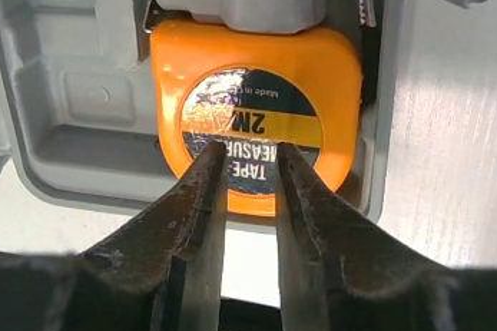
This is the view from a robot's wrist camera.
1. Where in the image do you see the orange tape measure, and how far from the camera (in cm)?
(252, 109), 16 cm
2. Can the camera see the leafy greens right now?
no
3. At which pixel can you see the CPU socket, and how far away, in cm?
not in the image
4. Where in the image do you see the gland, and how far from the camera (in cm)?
not found
